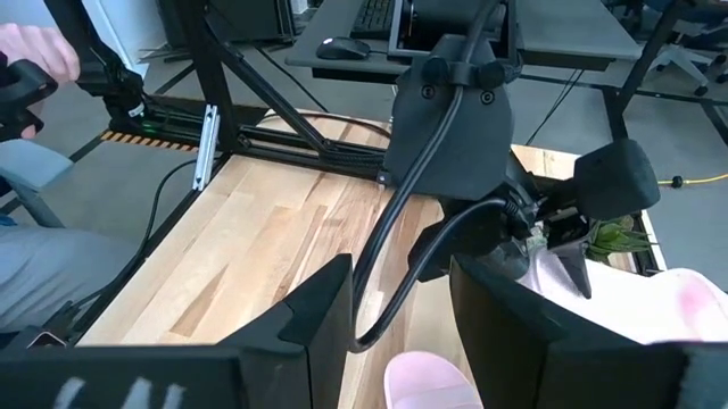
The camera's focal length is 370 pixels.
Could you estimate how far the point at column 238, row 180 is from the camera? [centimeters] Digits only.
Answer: 68.3
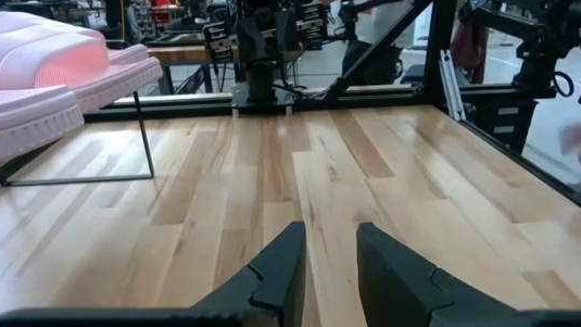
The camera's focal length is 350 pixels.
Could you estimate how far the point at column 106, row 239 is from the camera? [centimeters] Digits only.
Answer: 38.1
